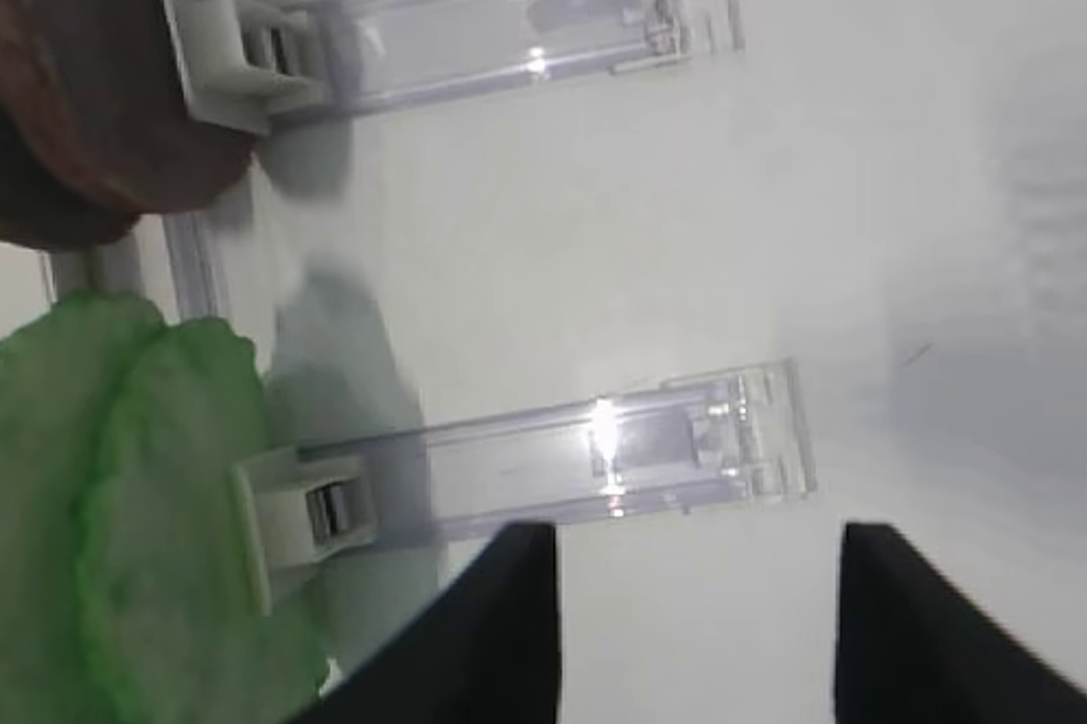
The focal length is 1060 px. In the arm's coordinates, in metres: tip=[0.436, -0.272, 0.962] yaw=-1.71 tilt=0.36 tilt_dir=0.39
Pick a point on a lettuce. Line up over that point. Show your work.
Lettuce: pixel (106, 539)
Spot straight below the gripper: (811, 417)
Error right in the picture ≈ -0.136 m
Error up in the picture ≈ -0.018 m
Picture right, in the arm's axes = (cos(yaw), sin(yaw)) = (cos(-1.71), sin(-1.71)) = (-0.139, -0.990)
Picture up, in the arm's axes = (-sin(yaw), cos(yaw)) = (0.990, -0.139)
Move = error right × picture right + error up × picture up = -0.136 × (-0.139, -0.990) + (-0.018) × (0.990, -0.139) = (0.001, 0.137) m
New position = tip + move = (0.436, -0.272) + (0.001, 0.137) = (0.437, -0.135) m
Length of the move = √(0.001² + 0.137²) = 0.137 m
Lined up before moving (within 0.02 m)? 0.137 ≥ 0.02, so no
